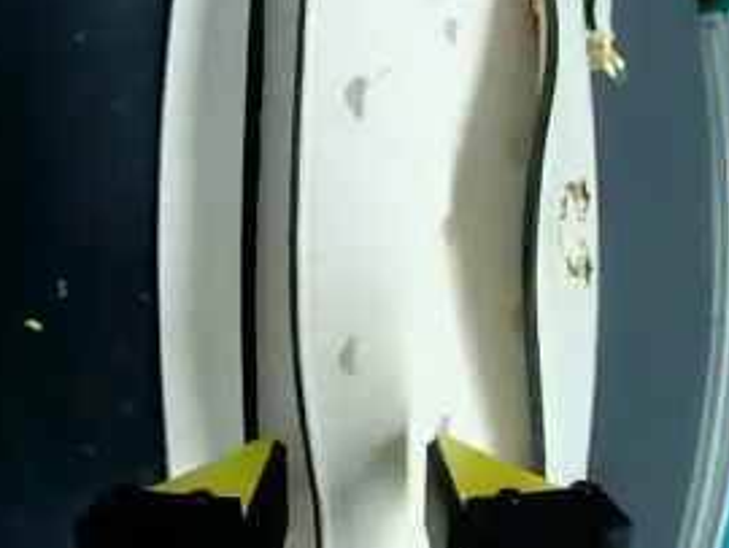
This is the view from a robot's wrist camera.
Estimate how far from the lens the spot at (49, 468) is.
11.1 centimetres.
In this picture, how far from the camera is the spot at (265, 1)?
14.0 centimetres.
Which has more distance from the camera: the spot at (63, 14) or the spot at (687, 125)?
The spot at (687, 125).
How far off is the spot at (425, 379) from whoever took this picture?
13.2 centimetres.
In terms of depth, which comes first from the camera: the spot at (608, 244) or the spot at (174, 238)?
The spot at (174, 238).
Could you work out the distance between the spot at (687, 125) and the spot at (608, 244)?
21.1 centimetres.
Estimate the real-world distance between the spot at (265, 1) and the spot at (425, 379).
10.6 centimetres.
